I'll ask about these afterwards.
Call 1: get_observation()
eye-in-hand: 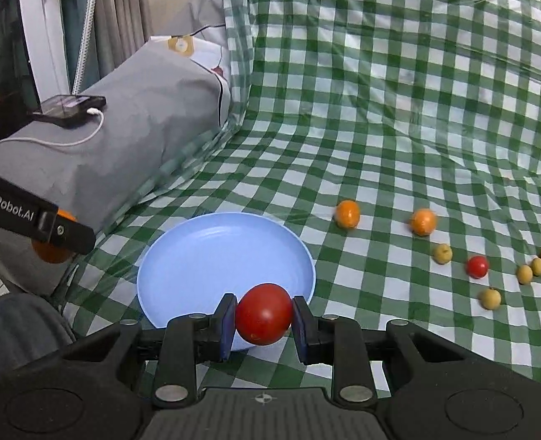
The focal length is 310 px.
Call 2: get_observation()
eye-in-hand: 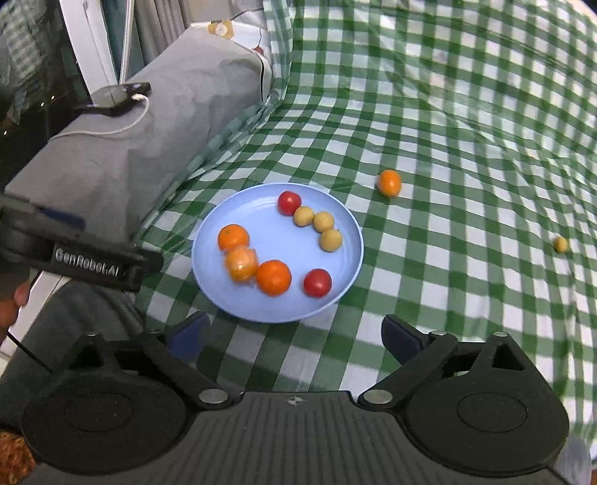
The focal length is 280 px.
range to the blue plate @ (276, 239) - 13.7 inches
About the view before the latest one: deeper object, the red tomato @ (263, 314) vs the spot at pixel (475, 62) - the spot at pixel (475, 62)
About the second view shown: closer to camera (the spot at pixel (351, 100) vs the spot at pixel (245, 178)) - the spot at pixel (245, 178)
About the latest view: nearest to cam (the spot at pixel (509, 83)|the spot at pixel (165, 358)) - the spot at pixel (165, 358)
